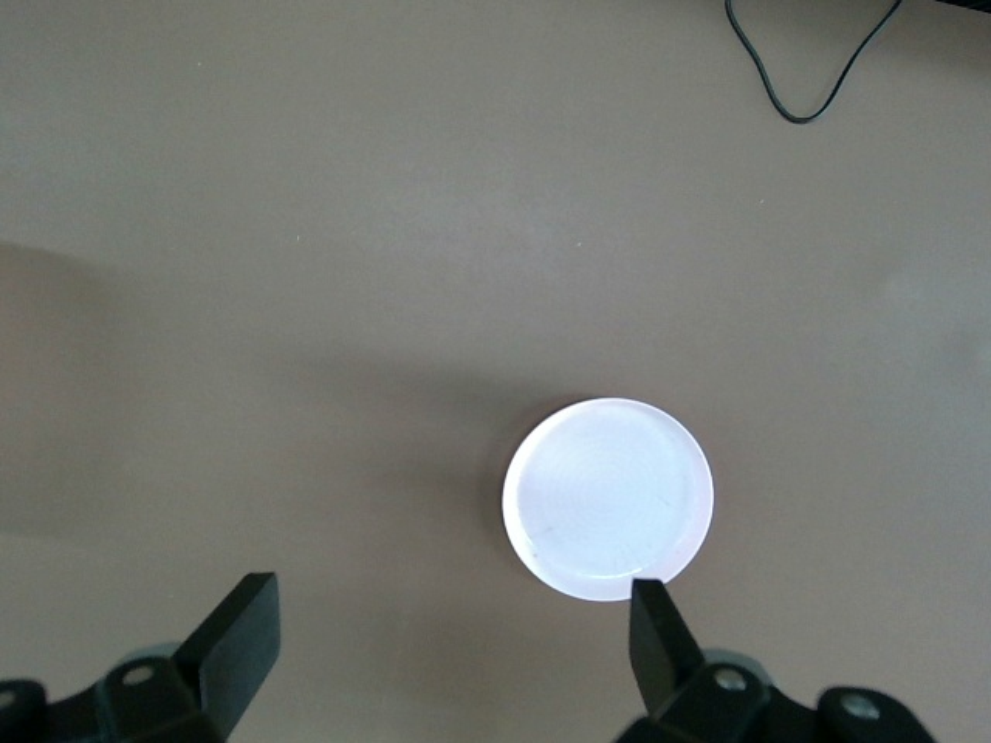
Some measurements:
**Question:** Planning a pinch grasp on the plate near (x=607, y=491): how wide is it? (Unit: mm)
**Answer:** 185 mm

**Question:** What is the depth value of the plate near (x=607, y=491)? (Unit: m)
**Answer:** 0.534 m

